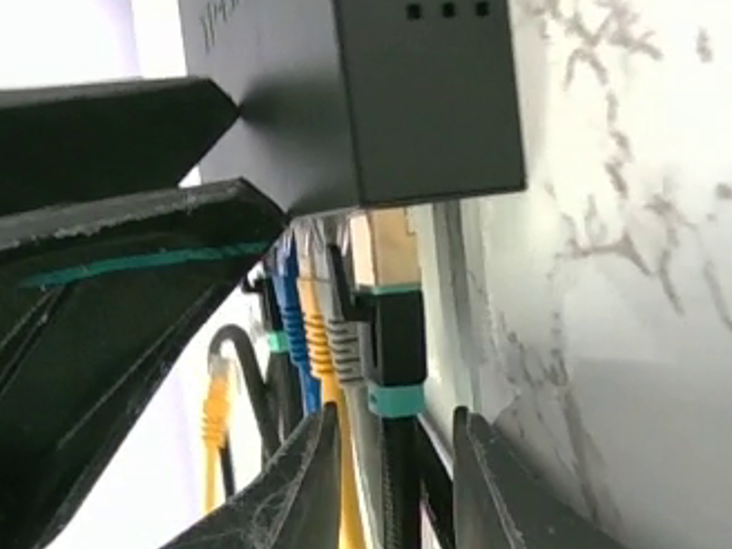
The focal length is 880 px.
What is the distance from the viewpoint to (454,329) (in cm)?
15.5

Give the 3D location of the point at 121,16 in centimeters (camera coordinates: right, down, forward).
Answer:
(-21.1, -22.4, 77.6)

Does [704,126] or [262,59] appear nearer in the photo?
[704,126]

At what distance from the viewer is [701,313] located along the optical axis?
90mm

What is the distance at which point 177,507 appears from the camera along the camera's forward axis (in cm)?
80.0

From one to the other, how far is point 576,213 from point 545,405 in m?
0.031

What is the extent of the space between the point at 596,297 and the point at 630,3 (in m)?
0.035

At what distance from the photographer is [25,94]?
0.581 ft

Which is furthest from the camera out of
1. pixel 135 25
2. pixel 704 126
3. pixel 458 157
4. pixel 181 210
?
pixel 135 25

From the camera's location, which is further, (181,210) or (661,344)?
(181,210)

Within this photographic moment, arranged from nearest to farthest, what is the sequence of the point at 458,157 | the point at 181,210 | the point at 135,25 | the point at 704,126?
the point at 704,126 < the point at 458,157 < the point at 181,210 < the point at 135,25

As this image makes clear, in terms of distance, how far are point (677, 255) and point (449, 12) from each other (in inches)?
1.97

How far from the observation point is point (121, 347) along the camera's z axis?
0.515 ft

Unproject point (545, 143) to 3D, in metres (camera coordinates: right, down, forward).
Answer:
(0.024, -0.017, 0.117)

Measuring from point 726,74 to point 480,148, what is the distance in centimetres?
4.3

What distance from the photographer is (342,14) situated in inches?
4.62

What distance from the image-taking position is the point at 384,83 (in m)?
0.118

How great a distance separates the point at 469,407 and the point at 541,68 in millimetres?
63

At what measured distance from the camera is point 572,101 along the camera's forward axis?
0.357 feet

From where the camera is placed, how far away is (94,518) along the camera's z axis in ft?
2.564

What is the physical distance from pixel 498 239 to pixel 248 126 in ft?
0.227

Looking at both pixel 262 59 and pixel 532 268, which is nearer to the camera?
pixel 532 268

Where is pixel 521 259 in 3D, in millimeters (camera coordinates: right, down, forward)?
(23, -2, 127)
